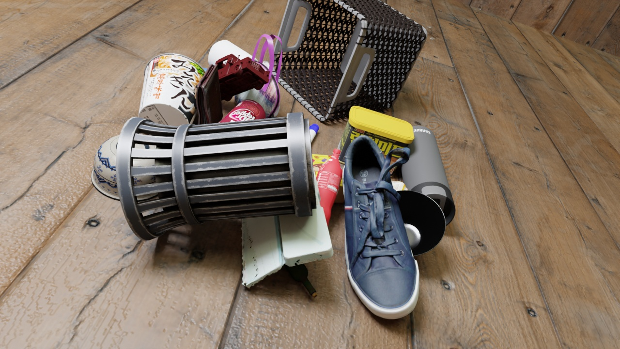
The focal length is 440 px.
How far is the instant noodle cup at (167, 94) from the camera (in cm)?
80.8
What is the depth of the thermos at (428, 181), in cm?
87.9
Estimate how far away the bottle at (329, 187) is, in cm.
73.5
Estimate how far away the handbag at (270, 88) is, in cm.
91.8
